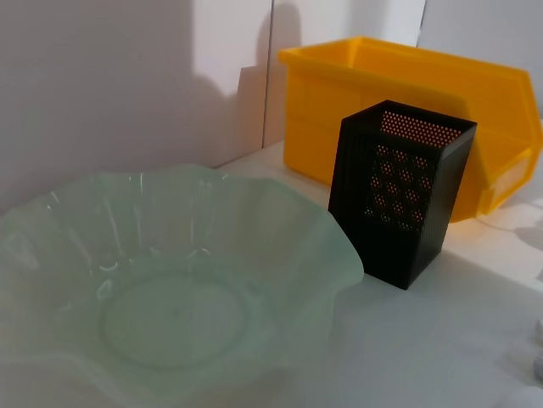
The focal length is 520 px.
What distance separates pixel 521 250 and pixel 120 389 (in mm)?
331

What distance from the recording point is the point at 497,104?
0.487 m

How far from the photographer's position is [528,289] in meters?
0.380

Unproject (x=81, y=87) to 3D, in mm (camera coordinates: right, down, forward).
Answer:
(-131, -85, 371)

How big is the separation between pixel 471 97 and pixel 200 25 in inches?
10.38

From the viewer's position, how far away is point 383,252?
36.7 cm

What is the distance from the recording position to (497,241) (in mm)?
438

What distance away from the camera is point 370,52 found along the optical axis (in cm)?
55.2

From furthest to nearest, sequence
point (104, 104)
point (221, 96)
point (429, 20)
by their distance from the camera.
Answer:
point (429, 20)
point (221, 96)
point (104, 104)

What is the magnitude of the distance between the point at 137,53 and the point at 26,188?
0.424 ft

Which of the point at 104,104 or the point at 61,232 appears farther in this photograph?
the point at 104,104

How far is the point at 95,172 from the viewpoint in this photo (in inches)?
16.08

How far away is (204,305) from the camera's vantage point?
0.338 m

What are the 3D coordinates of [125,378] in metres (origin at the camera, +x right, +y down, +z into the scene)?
(-0.076, 0.094, 0.284)

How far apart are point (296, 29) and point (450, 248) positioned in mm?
282

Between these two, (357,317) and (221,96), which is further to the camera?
(221,96)

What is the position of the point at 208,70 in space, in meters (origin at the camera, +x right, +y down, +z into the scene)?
(-0.052, -0.122, 0.465)

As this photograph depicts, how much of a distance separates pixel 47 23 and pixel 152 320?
7.90 inches

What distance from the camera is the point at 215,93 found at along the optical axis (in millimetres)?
485

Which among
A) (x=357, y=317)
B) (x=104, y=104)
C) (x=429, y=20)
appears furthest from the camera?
(x=429, y=20)

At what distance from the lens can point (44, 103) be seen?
352 millimetres

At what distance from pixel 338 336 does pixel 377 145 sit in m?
0.125

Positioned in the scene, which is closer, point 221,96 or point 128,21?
point 128,21
